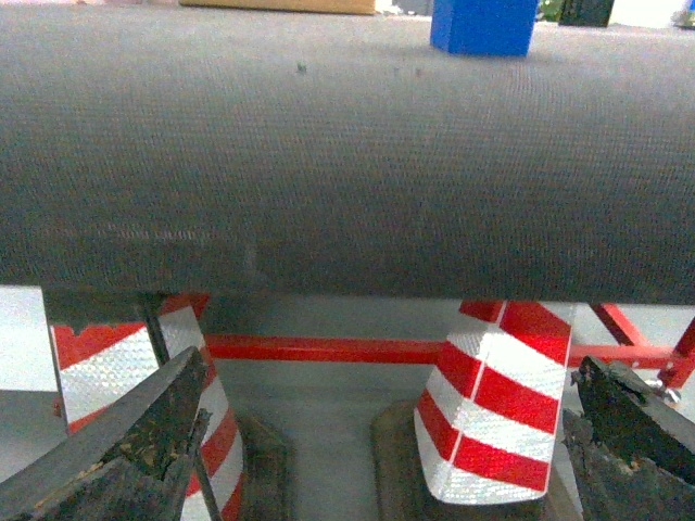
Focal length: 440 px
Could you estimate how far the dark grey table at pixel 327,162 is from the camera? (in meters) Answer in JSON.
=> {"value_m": 0.142}
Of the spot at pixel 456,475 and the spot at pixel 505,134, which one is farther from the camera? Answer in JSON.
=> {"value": "spot at pixel 456,475"}
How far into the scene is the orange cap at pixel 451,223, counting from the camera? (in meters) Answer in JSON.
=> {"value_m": null}
